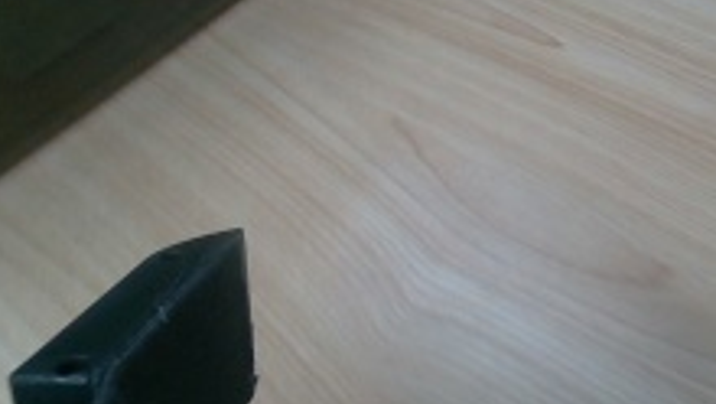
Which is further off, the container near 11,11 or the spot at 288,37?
The container near 11,11

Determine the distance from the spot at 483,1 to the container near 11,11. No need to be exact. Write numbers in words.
Seven inches

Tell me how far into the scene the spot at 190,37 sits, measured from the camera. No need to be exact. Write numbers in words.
Eleven inches

